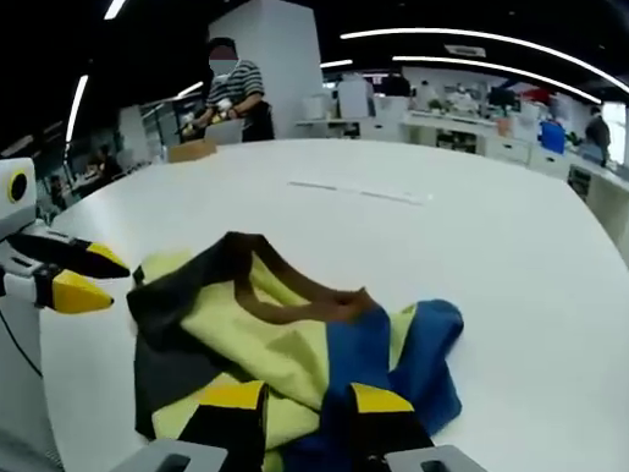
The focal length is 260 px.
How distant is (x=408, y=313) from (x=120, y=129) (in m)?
5.833

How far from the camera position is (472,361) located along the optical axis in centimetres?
15.6

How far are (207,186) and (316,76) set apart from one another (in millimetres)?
3027

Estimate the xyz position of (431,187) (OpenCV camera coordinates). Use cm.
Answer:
(24.0, -10.3, 49.0)

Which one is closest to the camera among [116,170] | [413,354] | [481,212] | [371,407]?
[371,407]

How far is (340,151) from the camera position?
866mm

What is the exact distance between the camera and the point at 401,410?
0.256 feet

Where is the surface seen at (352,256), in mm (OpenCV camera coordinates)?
(44, 23, 295)

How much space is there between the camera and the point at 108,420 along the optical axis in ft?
0.381

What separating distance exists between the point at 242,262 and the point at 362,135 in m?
2.330

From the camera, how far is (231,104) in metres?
1.451

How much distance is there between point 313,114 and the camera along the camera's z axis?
2520 mm

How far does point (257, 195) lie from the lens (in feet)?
1.721

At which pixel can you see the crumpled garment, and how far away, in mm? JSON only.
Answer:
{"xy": [288, 341], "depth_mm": 166}

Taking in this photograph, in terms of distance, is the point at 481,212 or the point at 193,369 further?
the point at 481,212

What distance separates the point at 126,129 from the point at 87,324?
5603mm

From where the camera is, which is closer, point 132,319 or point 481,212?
point 132,319

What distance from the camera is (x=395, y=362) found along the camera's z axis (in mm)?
147

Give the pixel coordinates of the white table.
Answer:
(533, 269)
